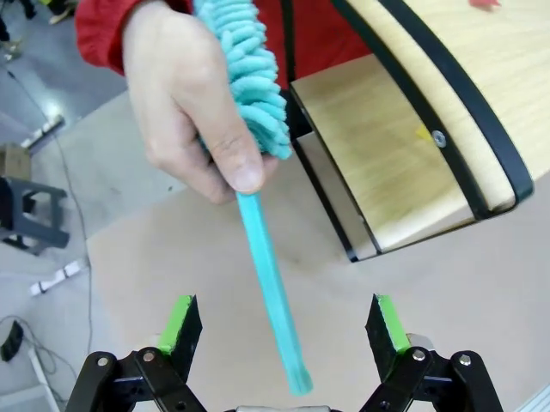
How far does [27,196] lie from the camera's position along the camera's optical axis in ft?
4.526

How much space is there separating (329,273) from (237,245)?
0.452 ft

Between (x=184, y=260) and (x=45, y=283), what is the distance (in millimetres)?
1502

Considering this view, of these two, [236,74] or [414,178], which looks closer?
[236,74]

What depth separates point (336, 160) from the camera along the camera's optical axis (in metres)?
0.298

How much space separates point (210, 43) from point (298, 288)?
14.13 inches

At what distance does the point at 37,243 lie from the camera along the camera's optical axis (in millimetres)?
1384

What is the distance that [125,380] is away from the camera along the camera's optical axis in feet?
0.262

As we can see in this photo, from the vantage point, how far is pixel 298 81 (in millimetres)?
320

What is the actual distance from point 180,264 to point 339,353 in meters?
0.267

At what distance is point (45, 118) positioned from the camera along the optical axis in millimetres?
1611

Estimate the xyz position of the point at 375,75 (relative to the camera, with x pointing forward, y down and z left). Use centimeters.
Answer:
(31.4, -15.1, -10.7)

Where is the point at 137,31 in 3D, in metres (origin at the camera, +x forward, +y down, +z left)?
(0.143, -0.102, 0.080)

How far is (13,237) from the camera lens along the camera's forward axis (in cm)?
128.1

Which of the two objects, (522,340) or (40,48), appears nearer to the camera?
(522,340)

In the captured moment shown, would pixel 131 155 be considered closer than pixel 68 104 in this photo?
Yes

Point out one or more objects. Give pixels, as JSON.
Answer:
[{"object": "teal duster", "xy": [268, 284]}]

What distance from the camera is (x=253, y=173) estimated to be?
143 millimetres
